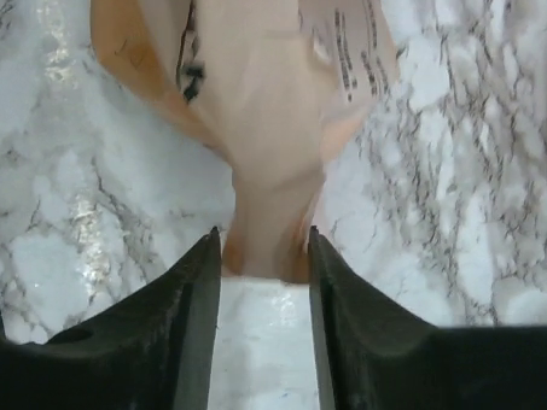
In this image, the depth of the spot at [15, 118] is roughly 25 cm.
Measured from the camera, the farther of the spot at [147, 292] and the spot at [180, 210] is the spot at [180, 210].
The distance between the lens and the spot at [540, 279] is 32 cm.
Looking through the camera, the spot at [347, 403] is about 7 cm away.
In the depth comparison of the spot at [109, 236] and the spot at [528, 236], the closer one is the spot at [109, 236].
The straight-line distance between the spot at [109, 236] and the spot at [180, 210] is 4 cm.
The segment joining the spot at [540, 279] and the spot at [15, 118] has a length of 34 cm.
